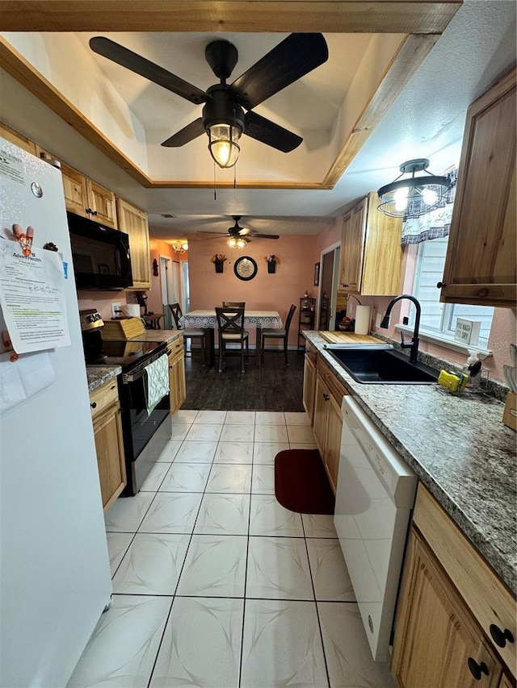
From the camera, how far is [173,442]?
95.3 inches

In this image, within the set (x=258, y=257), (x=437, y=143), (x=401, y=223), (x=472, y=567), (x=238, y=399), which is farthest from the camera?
(x=258, y=257)

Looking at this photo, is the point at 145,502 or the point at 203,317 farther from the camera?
the point at 203,317

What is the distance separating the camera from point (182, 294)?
26.7ft

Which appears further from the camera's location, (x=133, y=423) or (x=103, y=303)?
(x=103, y=303)

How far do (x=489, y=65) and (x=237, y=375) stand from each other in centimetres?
374

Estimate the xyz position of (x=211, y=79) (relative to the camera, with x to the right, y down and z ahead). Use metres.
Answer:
(-0.28, -1.59, 1.60)

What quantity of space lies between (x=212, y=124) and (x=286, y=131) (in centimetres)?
42

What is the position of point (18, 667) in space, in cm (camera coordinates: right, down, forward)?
(-65, 88, 72)

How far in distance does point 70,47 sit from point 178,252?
21.2ft

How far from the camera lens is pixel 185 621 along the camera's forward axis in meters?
1.14

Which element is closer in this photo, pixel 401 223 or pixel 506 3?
pixel 506 3

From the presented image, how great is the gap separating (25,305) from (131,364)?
1002mm

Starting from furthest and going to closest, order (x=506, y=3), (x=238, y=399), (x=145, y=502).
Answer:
(x=238, y=399)
(x=145, y=502)
(x=506, y=3)

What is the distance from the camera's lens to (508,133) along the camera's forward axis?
0.90 meters

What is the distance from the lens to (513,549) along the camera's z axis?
1.71 ft

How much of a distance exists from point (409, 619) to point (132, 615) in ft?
3.68

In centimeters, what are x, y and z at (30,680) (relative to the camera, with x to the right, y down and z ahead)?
(-65, 96, 76)

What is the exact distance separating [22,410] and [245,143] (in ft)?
7.64

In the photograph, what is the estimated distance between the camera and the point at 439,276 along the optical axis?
6.35ft

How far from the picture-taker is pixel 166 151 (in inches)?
84.7

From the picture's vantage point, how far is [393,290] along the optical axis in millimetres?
2293

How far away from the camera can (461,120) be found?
1.26m
